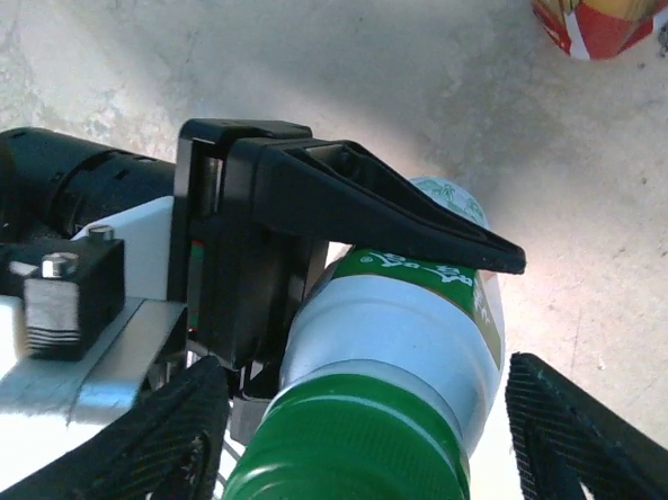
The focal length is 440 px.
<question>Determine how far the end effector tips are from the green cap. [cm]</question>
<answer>roughly 3.0 centimeters</answer>
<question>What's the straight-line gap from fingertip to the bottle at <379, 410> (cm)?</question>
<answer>The gap is 2.5 centimeters.</answer>
